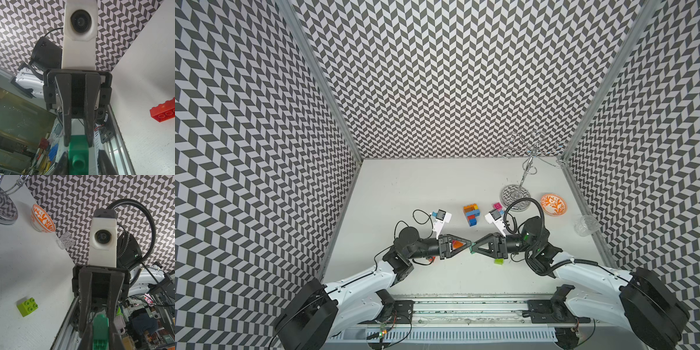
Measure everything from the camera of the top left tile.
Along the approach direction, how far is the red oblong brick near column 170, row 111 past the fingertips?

0.124 meters along the approach axis.

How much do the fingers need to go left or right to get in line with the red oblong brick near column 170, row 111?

About 0.187 meters to the right, I think.

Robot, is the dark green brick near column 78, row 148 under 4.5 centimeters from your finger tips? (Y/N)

Y

